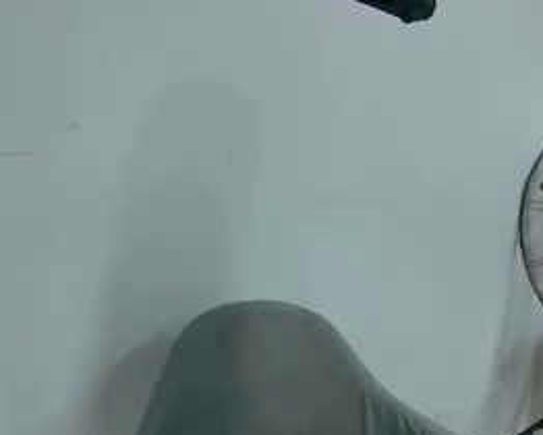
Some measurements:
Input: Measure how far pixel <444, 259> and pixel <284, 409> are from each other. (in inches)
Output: About 21.5 inches.
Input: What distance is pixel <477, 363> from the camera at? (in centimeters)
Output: About 78.5 centimeters from the camera.
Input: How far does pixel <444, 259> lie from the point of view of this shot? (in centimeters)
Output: I'd estimate 71.0 centimeters.
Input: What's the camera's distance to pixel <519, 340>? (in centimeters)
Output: Its depth is about 88.0 centimeters.
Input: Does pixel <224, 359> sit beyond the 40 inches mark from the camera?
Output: no
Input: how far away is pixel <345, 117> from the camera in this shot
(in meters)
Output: 0.605 meters or so.
